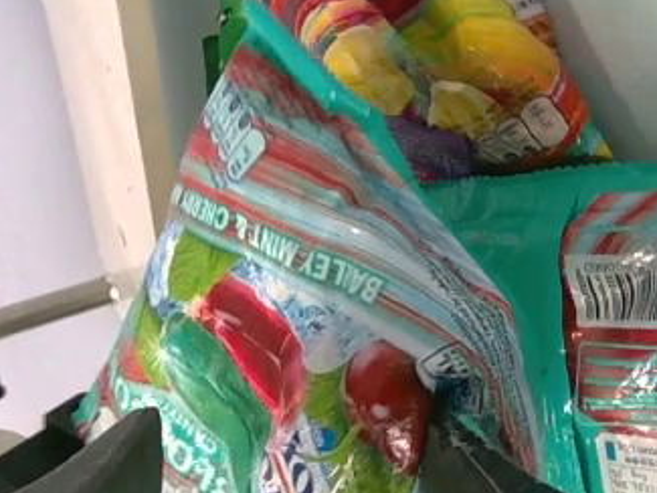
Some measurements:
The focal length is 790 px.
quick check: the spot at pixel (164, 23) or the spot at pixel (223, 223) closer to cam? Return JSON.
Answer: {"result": "spot at pixel (223, 223)"}
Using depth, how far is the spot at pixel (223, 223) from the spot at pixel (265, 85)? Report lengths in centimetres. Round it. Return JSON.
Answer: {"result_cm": 3}
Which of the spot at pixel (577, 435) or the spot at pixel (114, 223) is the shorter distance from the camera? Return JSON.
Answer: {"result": "spot at pixel (577, 435)"}
